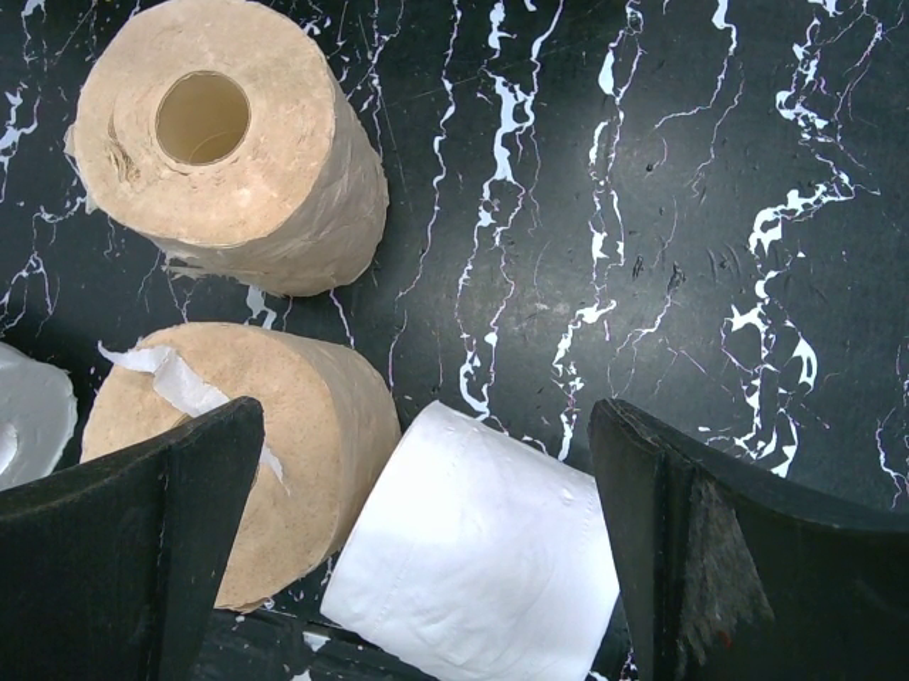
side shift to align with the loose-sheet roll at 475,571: 15 millimeters right
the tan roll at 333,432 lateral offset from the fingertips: 38 millimeters left
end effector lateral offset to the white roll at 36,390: 214 millimeters left
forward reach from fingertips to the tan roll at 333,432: 27 millimeters
